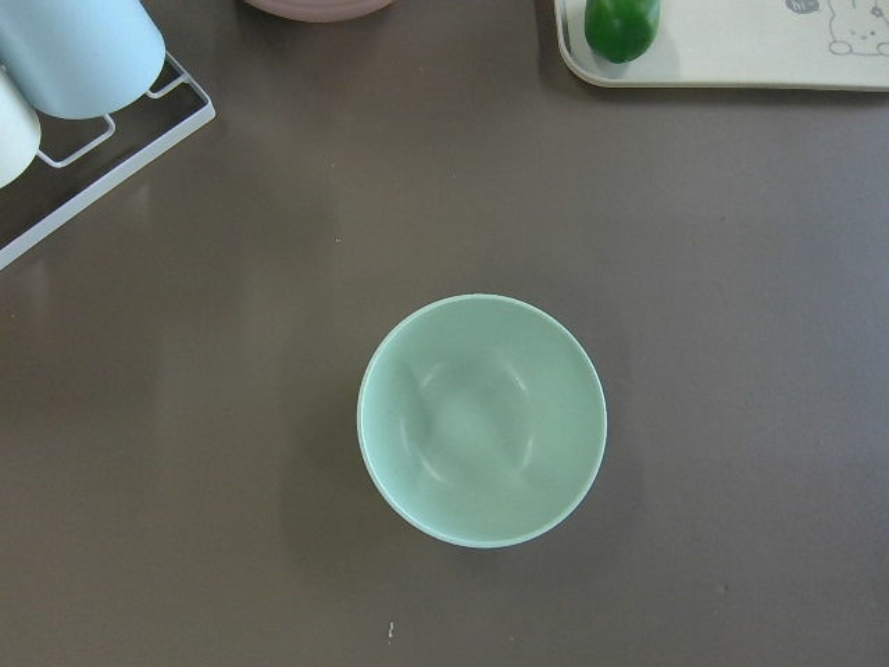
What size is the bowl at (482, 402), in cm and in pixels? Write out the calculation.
Real size ≈ 13.4 cm
Edge pixels: (481, 295), (481, 546)
Size in the image = 546 − 295 = 251 px
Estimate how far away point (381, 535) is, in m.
0.378
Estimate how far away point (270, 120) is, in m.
0.426
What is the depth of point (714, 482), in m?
0.407
